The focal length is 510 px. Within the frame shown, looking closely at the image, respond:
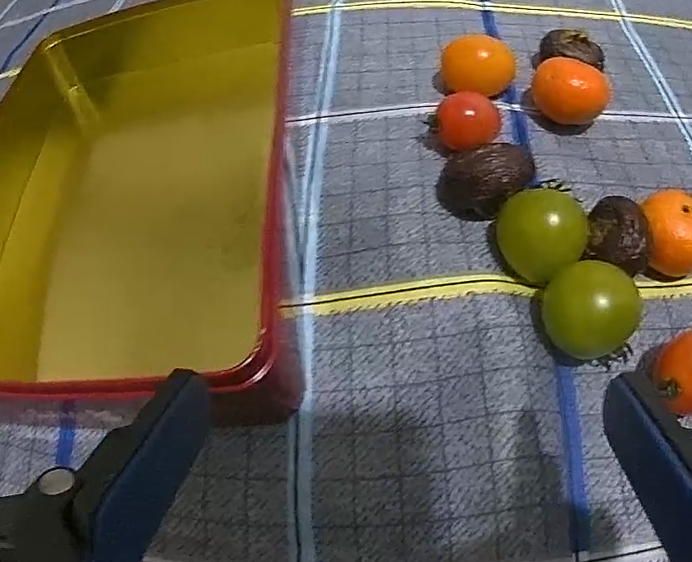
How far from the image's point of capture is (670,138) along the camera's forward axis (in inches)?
8.86

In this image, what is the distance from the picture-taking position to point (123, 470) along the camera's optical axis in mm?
74

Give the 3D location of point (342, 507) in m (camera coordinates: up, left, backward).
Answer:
(-0.078, 0.003, -0.162)

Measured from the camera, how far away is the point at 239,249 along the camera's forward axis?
22.0 centimetres

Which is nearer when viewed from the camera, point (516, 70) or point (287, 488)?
point (287, 488)

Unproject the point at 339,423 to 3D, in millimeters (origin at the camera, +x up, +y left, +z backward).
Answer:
(-52, 3, -178)

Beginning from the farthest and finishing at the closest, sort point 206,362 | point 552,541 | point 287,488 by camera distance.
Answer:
point 206,362
point 287,488
point 552,541

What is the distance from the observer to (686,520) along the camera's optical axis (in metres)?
0.063

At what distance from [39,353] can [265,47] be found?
215 mm

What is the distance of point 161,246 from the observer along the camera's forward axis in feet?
0.742

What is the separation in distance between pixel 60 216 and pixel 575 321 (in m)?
0.255

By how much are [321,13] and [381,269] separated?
21.0 centimetres

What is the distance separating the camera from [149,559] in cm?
15.7

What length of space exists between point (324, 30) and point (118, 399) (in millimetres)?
259

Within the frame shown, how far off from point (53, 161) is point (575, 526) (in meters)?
0.324

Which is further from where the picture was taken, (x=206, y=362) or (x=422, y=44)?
(x=422, y=44)

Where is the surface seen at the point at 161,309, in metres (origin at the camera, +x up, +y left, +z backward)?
(-0.013, 0.080, -0.210)

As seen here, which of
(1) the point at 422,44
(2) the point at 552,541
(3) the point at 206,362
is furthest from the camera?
(1) the point at 422,44

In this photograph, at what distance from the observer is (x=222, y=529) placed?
0.532 feet

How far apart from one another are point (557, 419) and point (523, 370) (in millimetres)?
22

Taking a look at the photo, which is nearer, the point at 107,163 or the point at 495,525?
the point at 495,525

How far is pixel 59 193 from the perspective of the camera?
25.4cm

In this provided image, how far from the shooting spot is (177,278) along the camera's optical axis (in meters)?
0.216
